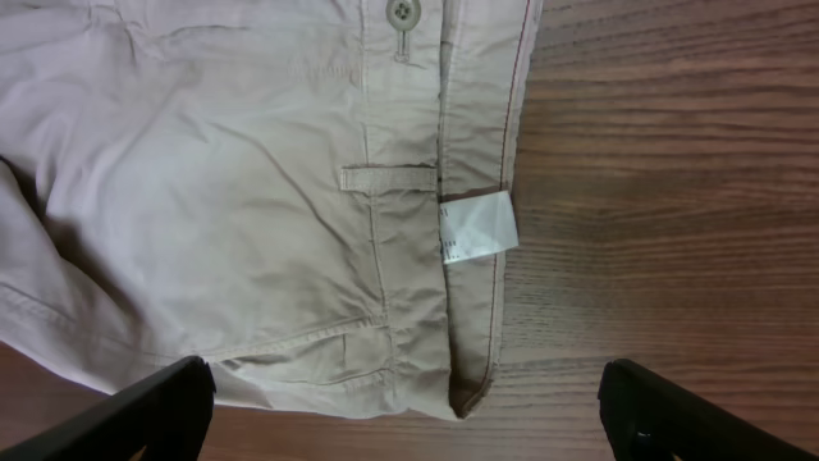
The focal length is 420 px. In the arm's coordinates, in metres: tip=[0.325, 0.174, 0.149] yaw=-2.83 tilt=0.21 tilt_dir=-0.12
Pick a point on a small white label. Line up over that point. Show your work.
Small white label: at (479, 229)
Spot straight below the gripper: (460, 199)
Gap right in the image ≈ 0.012 m
Gap up in the image ≈ -0.018 m
Image right, in the arm's axes = (cos(yaw), sin(yaw)) = (cos(-2.83), sin(-2.83)) = (-0.952, -0.307)
Image up, in the arm's axes = (-sin(yaw), cos(yaw)) = (0.307, -0.952)
Move = gap right × image right + gap up × image up = 0.012 × (-0.952, -0.307) + (-0.018) × (0.307, -0.952) = (-0.017, 0.013) m
Goal = tip + move = (0.325, 0.174) + (-0.017, 0.013) = (0.308, 0.187) m
Distance to move = √((-0.017)² + 0.013²) = 0.021 m
Lined up before moving (within 0.02 m)? 0.021 ≥ 0.02, so no
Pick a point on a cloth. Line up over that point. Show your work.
Cloth: at (237, 154)
Spot straight below the gripper: (460, 199)
Gap right in the image ≈ -0.143 m
Gap up in the image ≈ 0.021 m
Image right, in the arm's axes = (cos(yaw), sin(yaw)) = (cos(-2.83), sin(-2.83)) = (-0.952, -0.307)
Image up, in the arm's axes = (-sin(yaw), cos(yaw)) = (0.307, -0.952)
Move = gap right × image right + gap up × image up = -0.143 × (-0.952, -0.307) + 0.021 × (0.307, -0.952) = (0.143, 0.024) m
Goal = tip + move = (0.325, 0.174) + (0.143, 0.024) = (0.468, 0.198) m
Distance to move = √(0.143² + 0.024²) = 0.145 m
Lined up before moving (within 0.02 m)? 0.145 ≥ 0.02, so no
